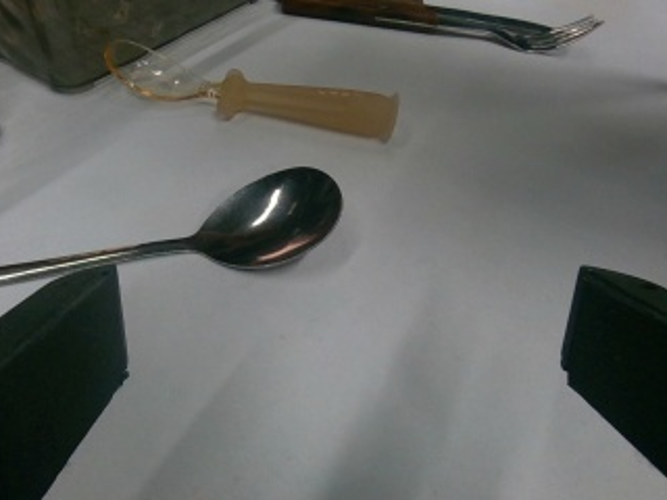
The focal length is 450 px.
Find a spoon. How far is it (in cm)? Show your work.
Pixel: (342, 109)
Endpoints: (106, 65), (394, 123)
Size in pixels = sqrt((394 - 106)**2 + (123 - 65)**2) = 294 px
True size ~ 13.1 cm
Depth = focal length * true size / size in pixels = 450 * 13.1 / 294 = 20.1 cm
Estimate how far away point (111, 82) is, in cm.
20.8
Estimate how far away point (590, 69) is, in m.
0.29
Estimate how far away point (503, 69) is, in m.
0.27
